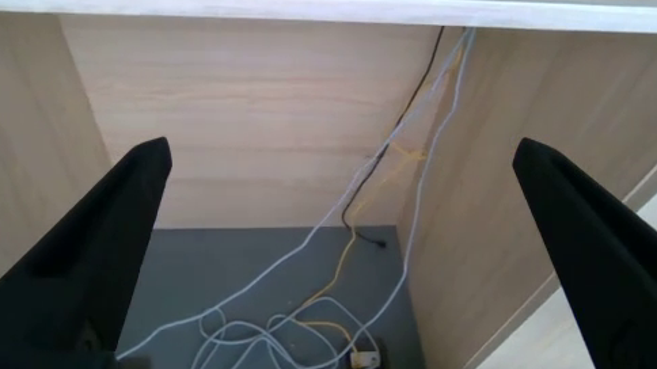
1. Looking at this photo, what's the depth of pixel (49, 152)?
76.0cm
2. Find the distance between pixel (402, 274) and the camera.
124.0cm
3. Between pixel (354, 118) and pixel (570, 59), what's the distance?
48.9cm
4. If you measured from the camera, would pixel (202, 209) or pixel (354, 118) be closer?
pixel (354, 118)
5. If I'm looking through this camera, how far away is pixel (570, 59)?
59.9cm
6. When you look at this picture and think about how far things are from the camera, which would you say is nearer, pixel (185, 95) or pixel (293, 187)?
pixel (185, 95)
